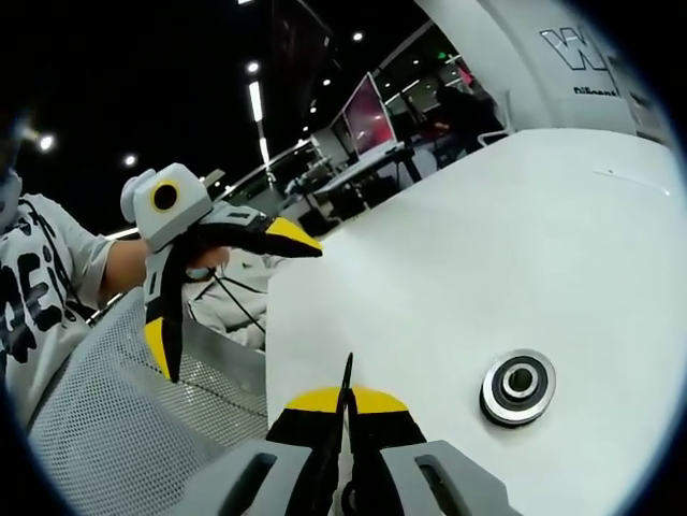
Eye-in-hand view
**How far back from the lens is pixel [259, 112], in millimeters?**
About 2471 mm.

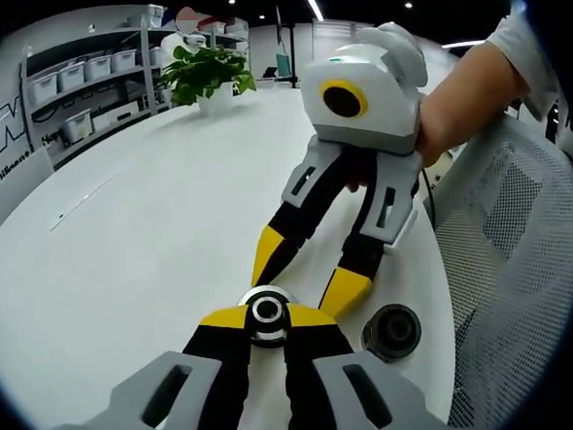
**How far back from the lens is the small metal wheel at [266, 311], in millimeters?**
About 123 mm.

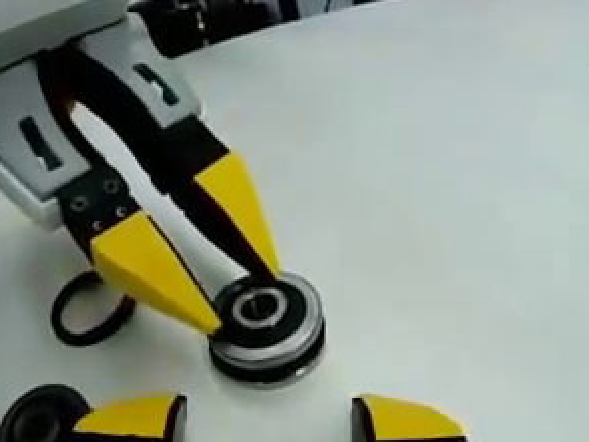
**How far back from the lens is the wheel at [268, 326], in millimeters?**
About 140 mm.

